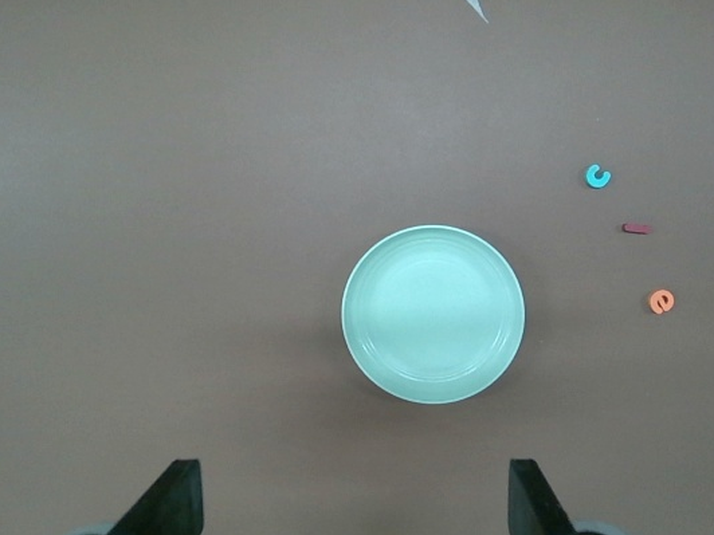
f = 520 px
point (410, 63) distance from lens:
0.552 meters
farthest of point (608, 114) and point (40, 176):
point (40, 176)
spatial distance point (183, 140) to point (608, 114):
0.463 meters
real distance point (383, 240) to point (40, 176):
0.402 meters
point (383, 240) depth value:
0.552 meters
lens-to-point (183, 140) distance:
0.591 meters
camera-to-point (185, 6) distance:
0.573 meters
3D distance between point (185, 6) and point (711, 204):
0.605 meters
